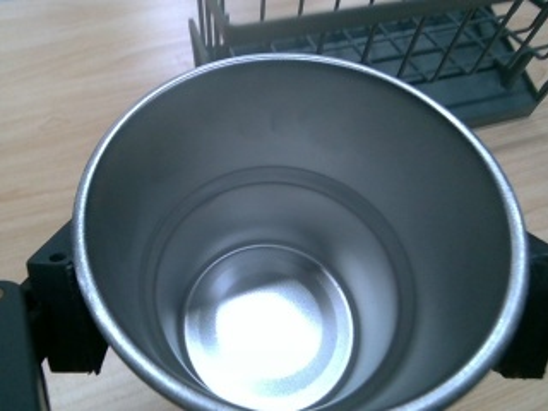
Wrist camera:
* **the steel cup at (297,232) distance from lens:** 11.7 cm
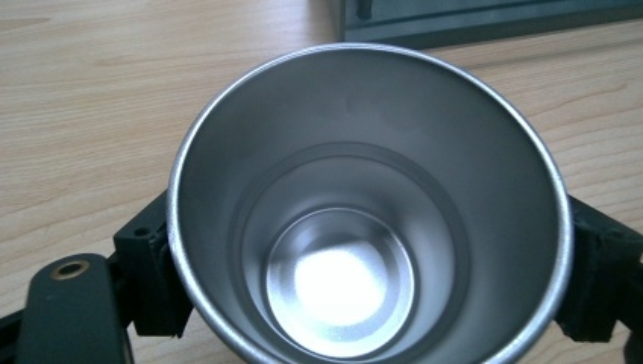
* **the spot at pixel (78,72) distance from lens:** 19.7 cm
